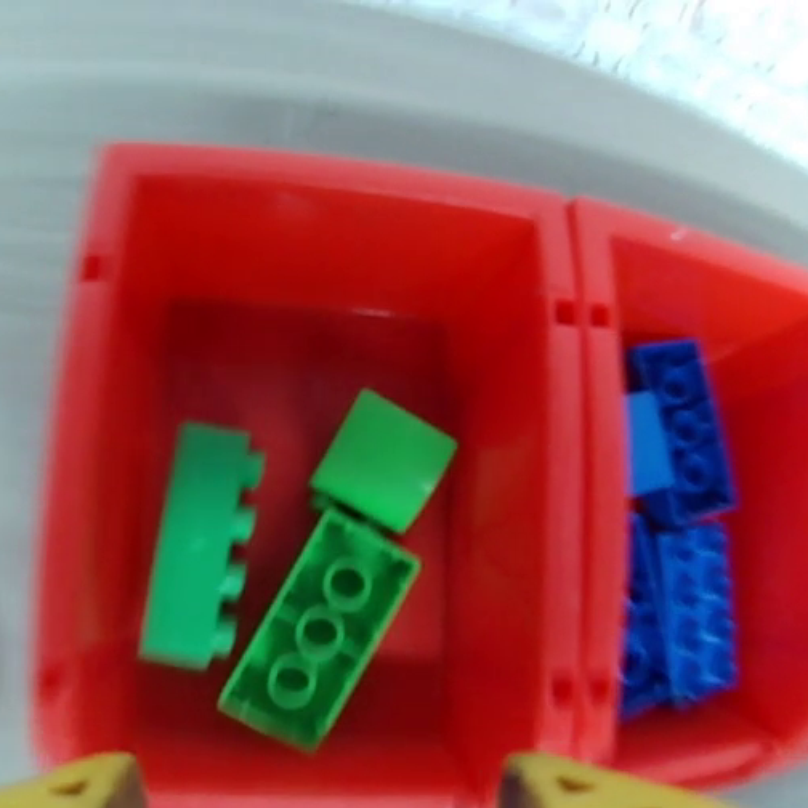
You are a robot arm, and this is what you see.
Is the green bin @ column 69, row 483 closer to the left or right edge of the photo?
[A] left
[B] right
A
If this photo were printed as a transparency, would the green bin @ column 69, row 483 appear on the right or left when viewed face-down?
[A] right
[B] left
A
